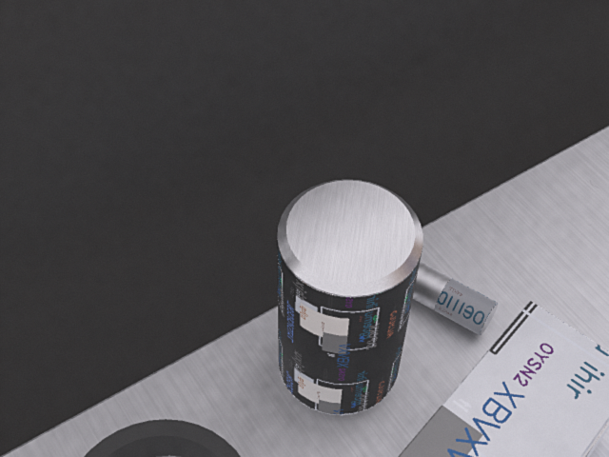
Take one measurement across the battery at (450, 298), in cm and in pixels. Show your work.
Actual span ≈ 2.0 cm
Endpoints: (442, 314), (459, 283)
Apparent span = √((459 - 442)² + (314 - 283)²) = 35 px
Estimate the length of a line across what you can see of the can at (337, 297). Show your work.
Actual span ≈ 6.3 cm
Endpoints: (278, 297), (412, 297)
Apparent span = 412 - 278 = 134 px
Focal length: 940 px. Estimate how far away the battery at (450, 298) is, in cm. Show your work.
Distance = focal length × actual span / apparent span = 940 × 2.0 / 35 = 53.7 cm
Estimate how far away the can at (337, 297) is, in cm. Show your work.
Distance = focal length × actual span / apparent span = 940 × 6.3 / 134 = 44.2 cm
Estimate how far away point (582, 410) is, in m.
0.43
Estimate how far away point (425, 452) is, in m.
0.41
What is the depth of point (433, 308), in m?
0.53
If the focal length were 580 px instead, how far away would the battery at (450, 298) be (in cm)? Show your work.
Distance = focal length × actual span / apparent span = 580 × 2.0 / 35 = 33.1 cm
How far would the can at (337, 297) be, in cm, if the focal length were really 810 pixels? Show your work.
Distance = focal length × actual span / apparent span = 810 × 6.3 / 134 = 38.1 cm
